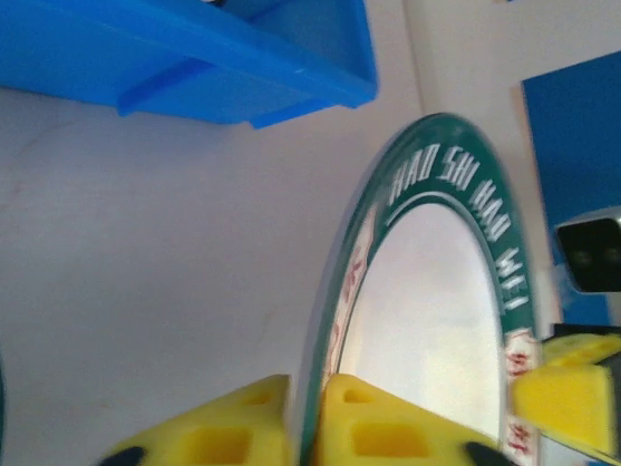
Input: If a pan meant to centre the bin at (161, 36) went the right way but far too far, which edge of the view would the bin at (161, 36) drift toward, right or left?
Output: right
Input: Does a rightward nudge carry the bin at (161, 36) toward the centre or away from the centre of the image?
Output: toward the centre
